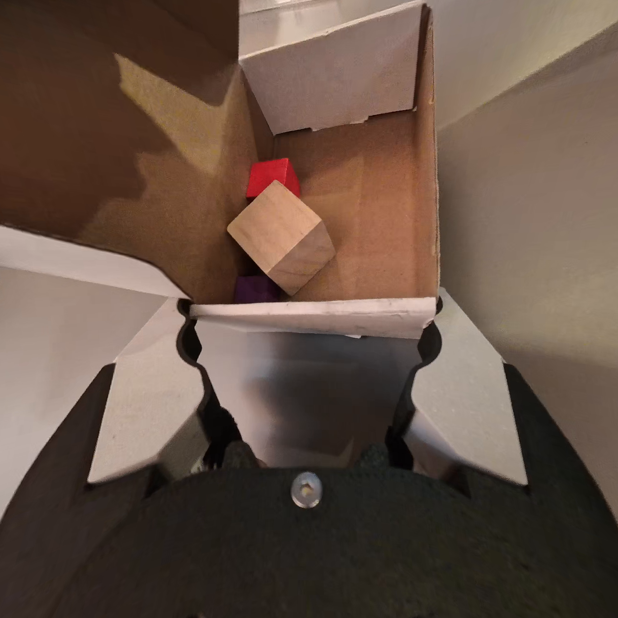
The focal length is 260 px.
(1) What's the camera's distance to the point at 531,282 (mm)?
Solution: Around 134 mm.
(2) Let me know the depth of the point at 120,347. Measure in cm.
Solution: Around 18.7 cm.
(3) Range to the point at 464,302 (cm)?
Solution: Around 13.9 cm.
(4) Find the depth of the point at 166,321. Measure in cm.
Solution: Around 10.0 cm.
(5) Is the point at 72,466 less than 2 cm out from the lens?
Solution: No.
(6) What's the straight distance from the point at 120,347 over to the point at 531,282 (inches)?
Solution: Around 10.2 in.
